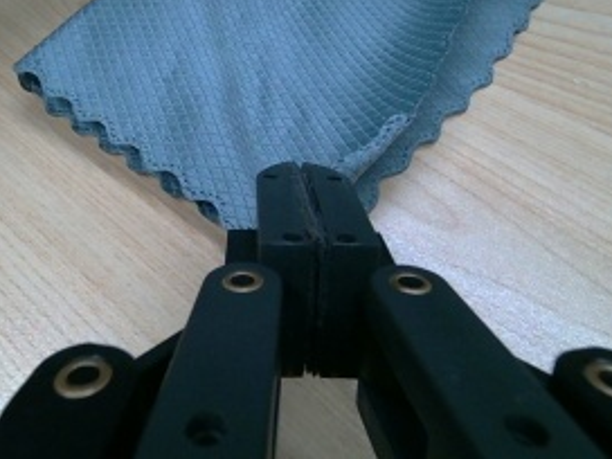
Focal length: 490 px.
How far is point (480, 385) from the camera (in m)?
0.053
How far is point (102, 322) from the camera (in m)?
0.115
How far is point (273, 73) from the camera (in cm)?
14.5
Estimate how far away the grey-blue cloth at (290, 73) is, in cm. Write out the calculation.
Physical size ≈ 14.1 cm
Edge pixels: (19, 73), (489, 73)
Size in pixels = 489 - 19 = 470 px
Distance from the camera = focal length · physical size / size in pixels = 490 · 14.1 / 470 = 14.7 cm
